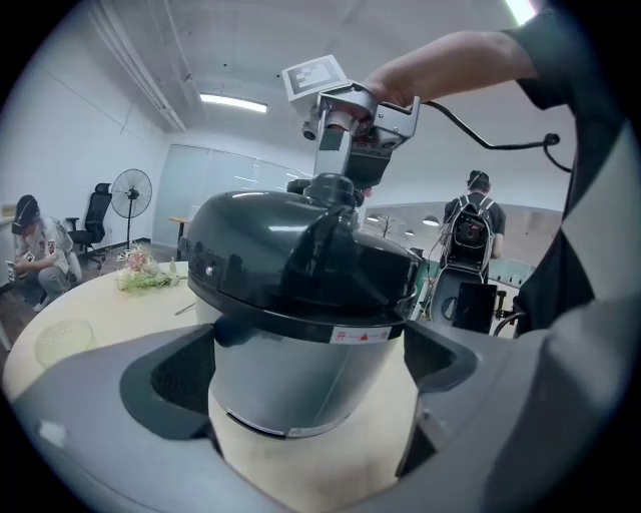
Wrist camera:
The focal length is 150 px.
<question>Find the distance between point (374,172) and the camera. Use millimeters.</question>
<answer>200 mm</answer>
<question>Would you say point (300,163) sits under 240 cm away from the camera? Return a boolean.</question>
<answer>false</answer>
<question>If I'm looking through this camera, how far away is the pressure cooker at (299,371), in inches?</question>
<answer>2.9 in</answer>
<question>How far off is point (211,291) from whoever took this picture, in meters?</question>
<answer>0.071 m</answer>
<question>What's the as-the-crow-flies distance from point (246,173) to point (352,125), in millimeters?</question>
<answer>4090 mm</answer>
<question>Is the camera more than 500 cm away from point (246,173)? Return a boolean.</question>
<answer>false</answer>
